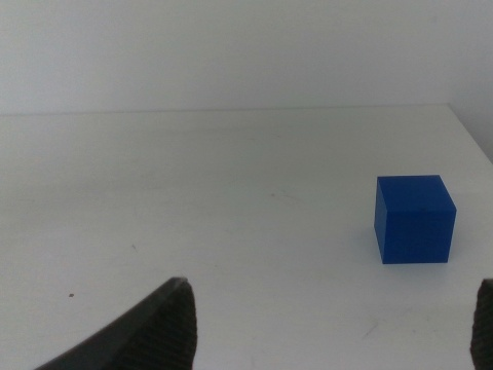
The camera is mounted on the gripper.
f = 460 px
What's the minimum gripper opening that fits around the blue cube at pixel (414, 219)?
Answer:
Approx. 6.2 cm
